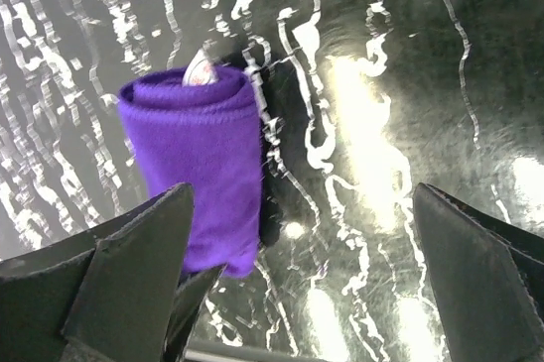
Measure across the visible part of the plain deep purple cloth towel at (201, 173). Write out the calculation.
Real size ≈ 12.9 cm
Edges: (179, 68), (221, 264)
Apparent size = √((221 - 179)² + (264 - 68)²) = 200 px
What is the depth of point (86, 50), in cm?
32.0
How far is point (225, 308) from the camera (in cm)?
35.9
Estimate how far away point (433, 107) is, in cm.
21.5
